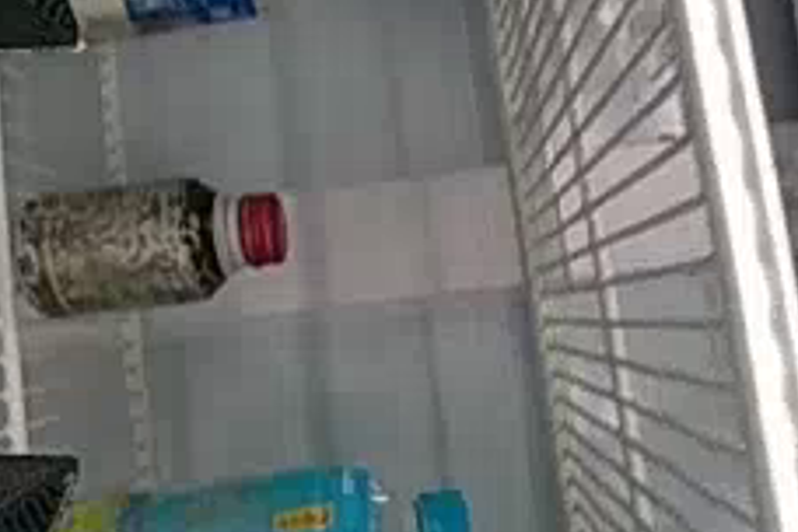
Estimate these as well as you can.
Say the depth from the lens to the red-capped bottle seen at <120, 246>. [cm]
36.3 centimeters, roughly.
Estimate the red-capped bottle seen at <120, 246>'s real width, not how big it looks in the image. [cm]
5.6 centimeters or so.
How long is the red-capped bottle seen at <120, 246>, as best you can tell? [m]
It's 0.128 meters long.
